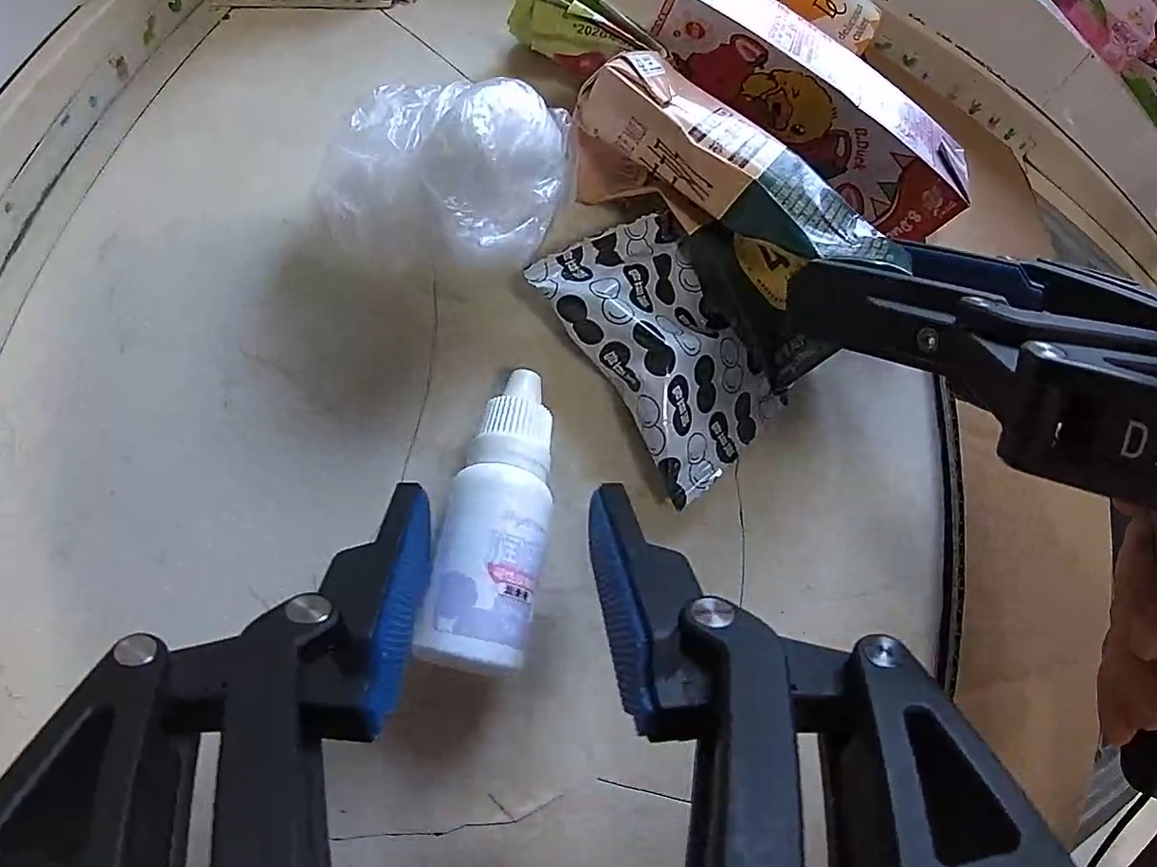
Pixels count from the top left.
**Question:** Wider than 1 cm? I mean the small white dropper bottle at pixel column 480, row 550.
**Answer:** yep

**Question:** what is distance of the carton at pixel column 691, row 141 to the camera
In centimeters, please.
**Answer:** It's roughly 14.3 cm from the lens.

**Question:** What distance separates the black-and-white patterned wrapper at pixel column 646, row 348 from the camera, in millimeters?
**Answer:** Depth: 143 mm.

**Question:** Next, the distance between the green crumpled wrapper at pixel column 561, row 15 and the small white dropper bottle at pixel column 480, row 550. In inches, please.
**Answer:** Around 6.6 in, point to point.

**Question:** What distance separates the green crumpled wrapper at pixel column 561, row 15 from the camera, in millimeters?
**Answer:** 174 mm from the camera.

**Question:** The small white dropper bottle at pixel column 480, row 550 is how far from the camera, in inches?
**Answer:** 4.4 in.

